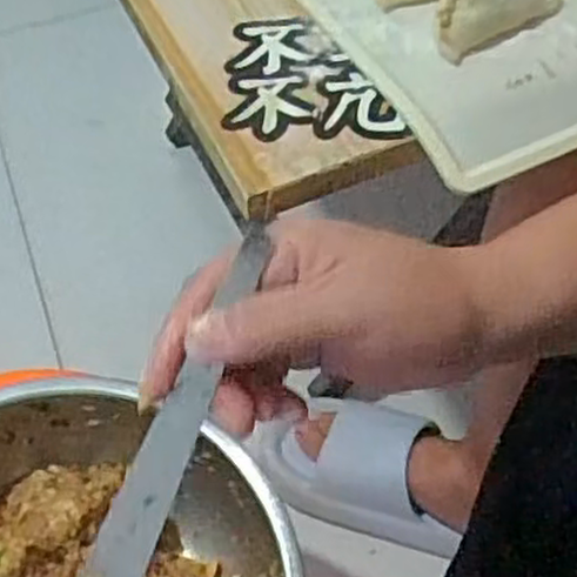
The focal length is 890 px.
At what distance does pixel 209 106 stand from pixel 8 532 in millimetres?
253

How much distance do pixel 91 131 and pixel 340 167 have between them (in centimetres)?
84.4

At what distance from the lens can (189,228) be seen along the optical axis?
124.1cm

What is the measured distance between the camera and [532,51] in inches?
14.94

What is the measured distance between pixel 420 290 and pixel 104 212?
0.95 metres

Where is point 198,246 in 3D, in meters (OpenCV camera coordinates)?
(-0.129, -0.060, 1.261)

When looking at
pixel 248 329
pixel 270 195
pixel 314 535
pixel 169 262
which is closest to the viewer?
pixel 248 329

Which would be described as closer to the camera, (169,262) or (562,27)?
(562,27)

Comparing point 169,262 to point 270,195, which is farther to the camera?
point 169,262

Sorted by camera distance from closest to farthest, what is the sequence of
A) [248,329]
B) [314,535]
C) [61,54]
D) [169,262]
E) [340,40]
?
[248,329] < [340,40] < [314,535] < [61,54] < [169,262]

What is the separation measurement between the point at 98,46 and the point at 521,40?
0.84 metres

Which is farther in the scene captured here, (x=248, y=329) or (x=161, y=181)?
(x=161, y=181)

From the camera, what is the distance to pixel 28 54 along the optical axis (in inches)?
45.50

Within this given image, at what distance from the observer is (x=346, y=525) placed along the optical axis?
2.659 feet

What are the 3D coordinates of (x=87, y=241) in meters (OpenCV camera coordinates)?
(-0.279, -0.066, 1.216)

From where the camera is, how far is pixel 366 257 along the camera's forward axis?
1.010ft

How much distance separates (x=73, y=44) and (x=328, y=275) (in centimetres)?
93.9

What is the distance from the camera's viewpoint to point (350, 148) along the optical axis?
1.154ft

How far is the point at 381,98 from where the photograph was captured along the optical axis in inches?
14.51

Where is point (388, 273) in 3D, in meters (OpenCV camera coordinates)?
(0.033, -0.005, 0.306)

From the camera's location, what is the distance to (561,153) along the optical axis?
36.5 cm

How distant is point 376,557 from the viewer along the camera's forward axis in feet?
2.61
